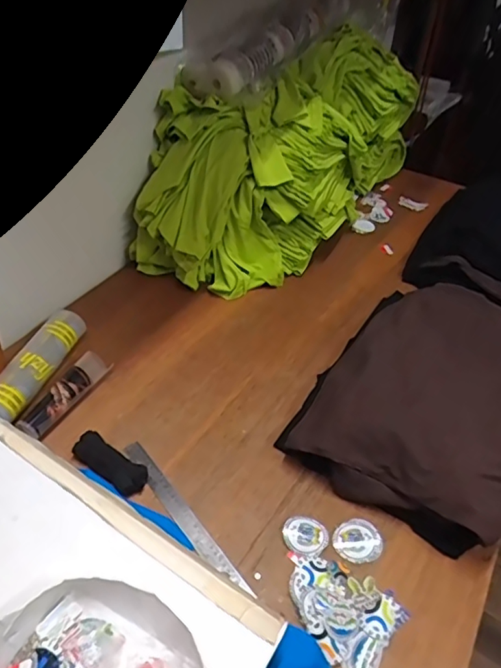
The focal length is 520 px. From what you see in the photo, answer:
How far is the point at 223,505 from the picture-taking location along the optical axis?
78.4 centimetres

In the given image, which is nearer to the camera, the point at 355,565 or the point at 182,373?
the point at 355,565

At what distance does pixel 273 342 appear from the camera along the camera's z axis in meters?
1.030

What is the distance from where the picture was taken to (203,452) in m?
0.847

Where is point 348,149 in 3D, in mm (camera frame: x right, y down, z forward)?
(224, -424, 1194)

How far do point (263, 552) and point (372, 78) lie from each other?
1.151 m

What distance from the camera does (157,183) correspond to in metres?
1.081

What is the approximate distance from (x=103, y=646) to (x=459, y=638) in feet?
1.507

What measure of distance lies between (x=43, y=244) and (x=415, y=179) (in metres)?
1.078

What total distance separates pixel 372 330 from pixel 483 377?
21.7 cm

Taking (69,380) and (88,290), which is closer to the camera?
(69,380)

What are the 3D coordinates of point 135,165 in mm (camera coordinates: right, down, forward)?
(-253, -370, 1143)

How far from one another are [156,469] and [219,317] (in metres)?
0.367

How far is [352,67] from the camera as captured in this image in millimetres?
1298

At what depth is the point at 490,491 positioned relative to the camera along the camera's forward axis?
760 mm

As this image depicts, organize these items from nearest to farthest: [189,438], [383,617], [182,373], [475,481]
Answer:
[383,617]
[475,481]
[189,438]
[182,373]

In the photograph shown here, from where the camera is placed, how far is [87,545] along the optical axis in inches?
21.87

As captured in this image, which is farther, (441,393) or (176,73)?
(176,73)

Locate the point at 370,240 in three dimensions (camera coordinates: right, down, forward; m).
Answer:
(0.310, -0.240, 1.336)

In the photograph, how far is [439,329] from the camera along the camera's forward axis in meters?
1.071

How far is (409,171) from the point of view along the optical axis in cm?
160.2

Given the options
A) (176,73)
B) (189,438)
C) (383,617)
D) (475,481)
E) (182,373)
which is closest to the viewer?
(383,617)

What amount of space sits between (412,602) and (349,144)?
0.931 metres
